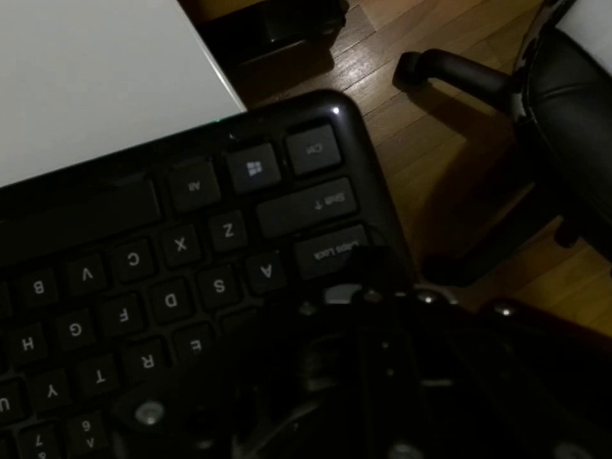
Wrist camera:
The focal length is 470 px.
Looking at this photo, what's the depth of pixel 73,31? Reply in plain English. Somewhere near 0.195 meters.
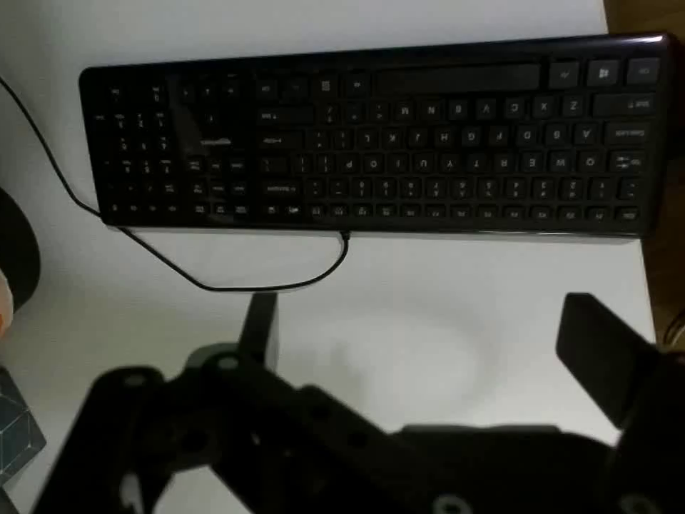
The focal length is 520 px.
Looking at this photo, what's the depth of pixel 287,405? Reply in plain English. Somewhere near 0.092 meters.
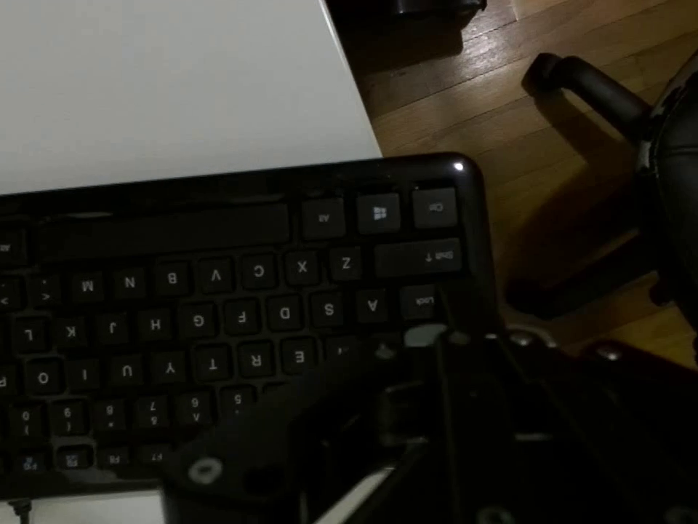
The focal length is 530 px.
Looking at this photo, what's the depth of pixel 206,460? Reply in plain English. Somewhere near 0.088 meters.
